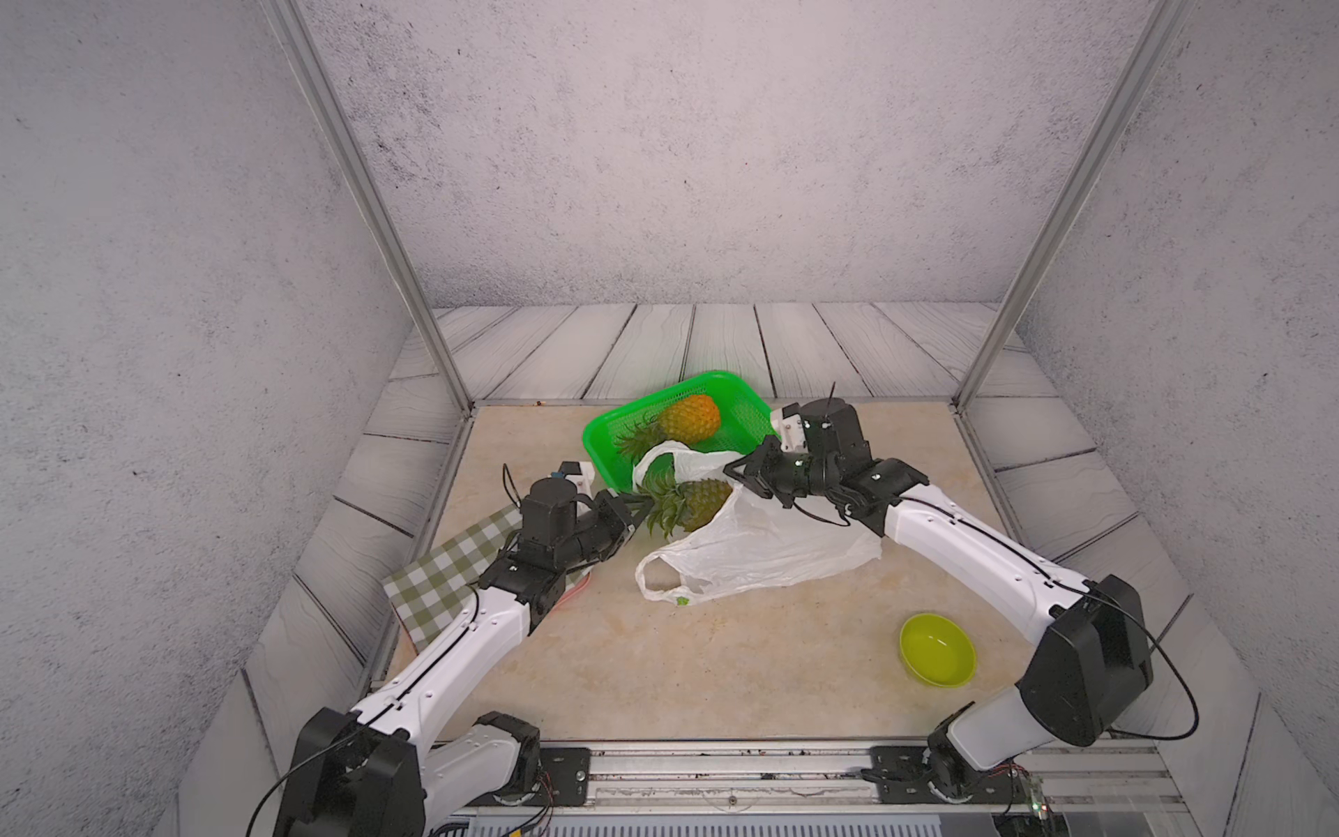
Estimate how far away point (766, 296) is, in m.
1.072
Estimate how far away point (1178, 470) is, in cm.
72.6
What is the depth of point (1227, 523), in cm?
66.2
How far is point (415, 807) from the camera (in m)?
0.422
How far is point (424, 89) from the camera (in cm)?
79.1
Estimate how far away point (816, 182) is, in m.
0.901
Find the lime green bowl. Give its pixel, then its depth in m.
(936, 651), 0.854 m
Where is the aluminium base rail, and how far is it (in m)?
(1081, 787), 0.741 m
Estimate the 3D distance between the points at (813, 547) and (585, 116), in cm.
75.8
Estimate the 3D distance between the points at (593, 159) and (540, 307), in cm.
32.4
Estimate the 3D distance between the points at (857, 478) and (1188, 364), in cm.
51.5
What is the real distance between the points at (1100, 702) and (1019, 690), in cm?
5.9
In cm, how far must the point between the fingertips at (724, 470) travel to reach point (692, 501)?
7.4
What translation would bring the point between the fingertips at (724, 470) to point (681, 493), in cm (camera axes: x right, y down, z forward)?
-6.5, 3.7, 1.9
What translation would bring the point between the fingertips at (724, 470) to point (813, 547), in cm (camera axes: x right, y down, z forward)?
13.9, 12.0, 1.3
